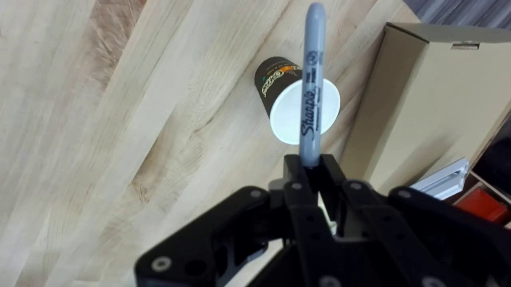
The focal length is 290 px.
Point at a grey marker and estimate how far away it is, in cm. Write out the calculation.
Pixel: (314, 20)
Endpoints: (302, 84), (322, 85)
Size in pixels = sqrt((322 - 302)^2 + (85 - 84)^2) = 20 px
Physical size: about 1.0 cm
Depth = focal length * physical size / size in pixels = 290 * 1.0 / 20 = 14.5 cm
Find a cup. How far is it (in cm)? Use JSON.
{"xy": [277, 80], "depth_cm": 34.5}
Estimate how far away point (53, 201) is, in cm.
44.5
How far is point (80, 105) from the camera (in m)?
0.371
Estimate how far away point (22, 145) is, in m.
0.380
